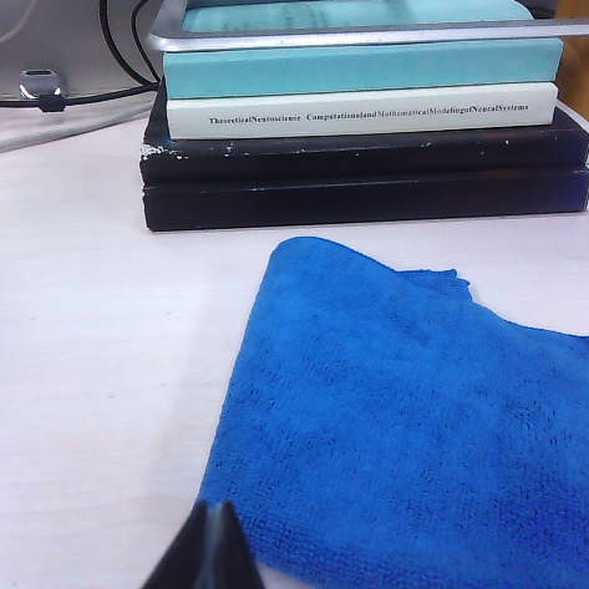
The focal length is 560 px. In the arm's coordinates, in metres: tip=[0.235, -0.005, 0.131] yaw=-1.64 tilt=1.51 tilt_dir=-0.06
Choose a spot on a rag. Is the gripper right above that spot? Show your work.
Rag: pixel (446, 427)
Spot straight below the gripper: below the image
Offset right in the image ≈ 0.072 m
Offset up in the image ≈ 0.094 m
Image right, in the arm's axes = (cos(yaw), sin(yaw)) = (cos(-1.64), sin(-1.64)) = (-0.069, -0.998)
Image up, in the arm's axes = (-sin(yaw), cos(yaw)) = (0.998, -0.069)
Move = offset right * image right + offset up * image up = 0.072 * (-0.069, -0.998) + 0.094 * (0.998, -0.069) = (0.089, -0.078) m
Target = tip + move = (0.235, -0.005) + (0.089, -0.078) = (0.324, -0.083) m
Length of the move = sqrt(0.089^2 + (-0.078)^2) = 0.118 m
Lined up (within 0.02 m)? 0.118 >= 0.02, so no
